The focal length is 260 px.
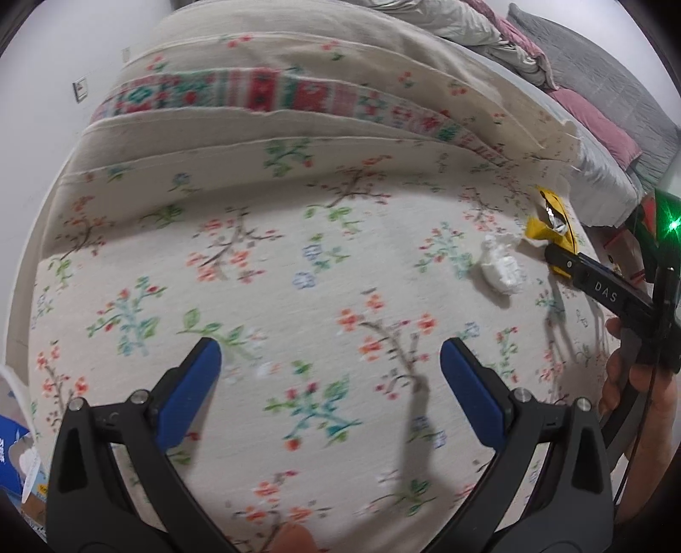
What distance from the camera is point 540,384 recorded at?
0.409 feet

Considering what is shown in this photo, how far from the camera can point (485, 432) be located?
0.06 meters

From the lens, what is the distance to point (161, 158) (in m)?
0.11

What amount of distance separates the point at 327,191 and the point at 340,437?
5.78 inches

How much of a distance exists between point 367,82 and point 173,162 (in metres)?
0.12

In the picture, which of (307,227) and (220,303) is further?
(307,227)

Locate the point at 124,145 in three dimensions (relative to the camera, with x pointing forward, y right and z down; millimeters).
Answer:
(97, -111, -66)

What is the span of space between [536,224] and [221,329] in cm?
24.0

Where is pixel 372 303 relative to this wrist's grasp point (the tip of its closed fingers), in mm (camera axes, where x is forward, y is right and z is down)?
(7, 23, -16)

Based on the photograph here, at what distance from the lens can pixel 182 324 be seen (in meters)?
0.12

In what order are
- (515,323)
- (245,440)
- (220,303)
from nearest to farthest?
(245,440) → (220,303) → (515,323)

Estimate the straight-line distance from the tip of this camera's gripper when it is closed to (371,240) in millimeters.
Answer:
63

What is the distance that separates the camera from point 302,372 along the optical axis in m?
0.12

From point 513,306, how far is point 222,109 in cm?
22.0

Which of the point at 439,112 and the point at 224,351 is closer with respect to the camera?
the point at 224,351

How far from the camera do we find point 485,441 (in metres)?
0.06

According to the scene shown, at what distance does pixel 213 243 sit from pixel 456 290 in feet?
0.49

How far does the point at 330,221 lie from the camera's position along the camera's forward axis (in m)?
0.16

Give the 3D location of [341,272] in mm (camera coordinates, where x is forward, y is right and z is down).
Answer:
(144, 6, 3)

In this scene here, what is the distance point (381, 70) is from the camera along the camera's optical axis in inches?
4.91

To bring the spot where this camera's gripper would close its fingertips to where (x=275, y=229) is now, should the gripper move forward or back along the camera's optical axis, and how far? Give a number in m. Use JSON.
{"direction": "forward", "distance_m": 0.022}

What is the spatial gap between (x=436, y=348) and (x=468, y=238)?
0.302ft

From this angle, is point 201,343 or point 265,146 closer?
point 201,343

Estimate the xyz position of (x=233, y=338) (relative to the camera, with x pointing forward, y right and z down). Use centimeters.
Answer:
(11.8, -4.6, 3.4)

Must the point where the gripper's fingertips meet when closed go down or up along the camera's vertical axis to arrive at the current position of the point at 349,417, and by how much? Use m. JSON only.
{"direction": "down", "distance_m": 0.035}

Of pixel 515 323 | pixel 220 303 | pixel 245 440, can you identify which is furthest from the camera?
pixel 515 323

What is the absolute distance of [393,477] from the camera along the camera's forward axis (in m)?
0.09
